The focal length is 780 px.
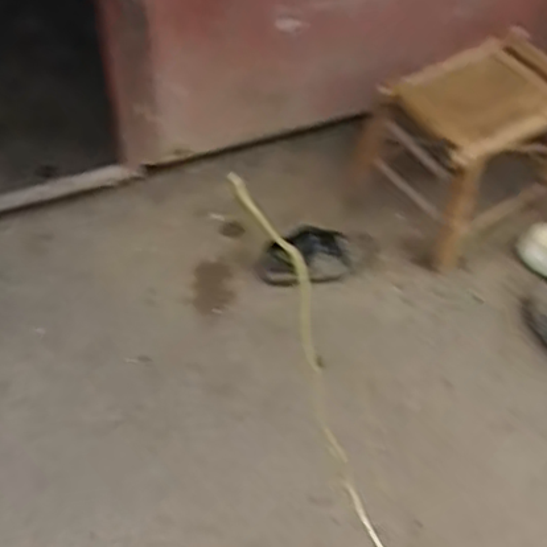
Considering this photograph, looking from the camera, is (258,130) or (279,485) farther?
(258,130)

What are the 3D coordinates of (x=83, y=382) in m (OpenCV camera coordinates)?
(-0.353, 0.203, 1.434)

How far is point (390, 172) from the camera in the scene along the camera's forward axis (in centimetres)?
166.7

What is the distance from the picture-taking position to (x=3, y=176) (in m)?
1.802

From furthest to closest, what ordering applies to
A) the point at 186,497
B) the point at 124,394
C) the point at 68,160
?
the point at 68,160, the point at 124,394, the point at 186,497

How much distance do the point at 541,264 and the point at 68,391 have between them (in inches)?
37.28

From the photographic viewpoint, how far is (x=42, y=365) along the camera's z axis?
142.3 cm

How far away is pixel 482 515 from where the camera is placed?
50.92 inches

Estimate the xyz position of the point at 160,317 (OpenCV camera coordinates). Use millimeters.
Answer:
(-224, 88, 1534)

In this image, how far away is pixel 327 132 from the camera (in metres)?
1.806

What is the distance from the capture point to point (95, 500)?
1285mm

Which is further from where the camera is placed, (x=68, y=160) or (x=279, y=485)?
(x=68, y=160)

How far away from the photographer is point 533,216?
1660 mm

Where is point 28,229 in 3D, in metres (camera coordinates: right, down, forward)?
(-0.510, -0.092, 1.616)

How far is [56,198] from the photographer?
1655 mm

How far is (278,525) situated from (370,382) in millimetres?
324

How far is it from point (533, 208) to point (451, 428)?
537mm

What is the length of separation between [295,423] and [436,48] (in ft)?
2.944

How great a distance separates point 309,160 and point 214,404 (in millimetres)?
612

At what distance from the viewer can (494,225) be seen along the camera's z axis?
5.339 ft

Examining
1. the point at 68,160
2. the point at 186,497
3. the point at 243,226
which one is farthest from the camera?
the point at 68,160

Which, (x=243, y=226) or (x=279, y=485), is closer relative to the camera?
(x=279, y=485)

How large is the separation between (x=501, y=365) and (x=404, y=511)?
13.97 inches
